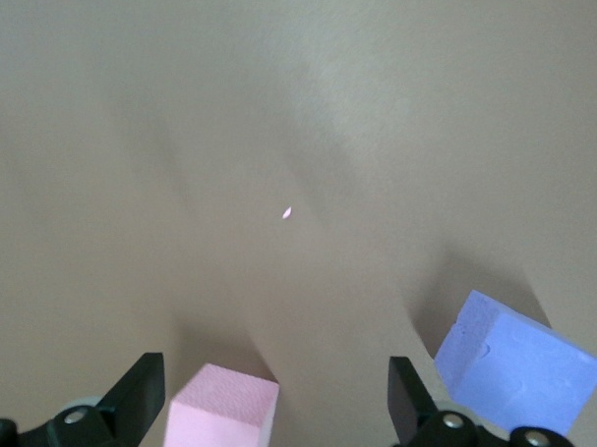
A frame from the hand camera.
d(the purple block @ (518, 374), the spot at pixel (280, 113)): 223 mm
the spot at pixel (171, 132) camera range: 291 mm
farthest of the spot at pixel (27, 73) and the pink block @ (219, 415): the spot at pixel (27, 73)
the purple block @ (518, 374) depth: 206 mm
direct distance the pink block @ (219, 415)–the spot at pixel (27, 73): 303 mm
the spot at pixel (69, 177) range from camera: 306 mm
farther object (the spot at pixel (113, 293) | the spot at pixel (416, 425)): the spot at pixel (113, 293)
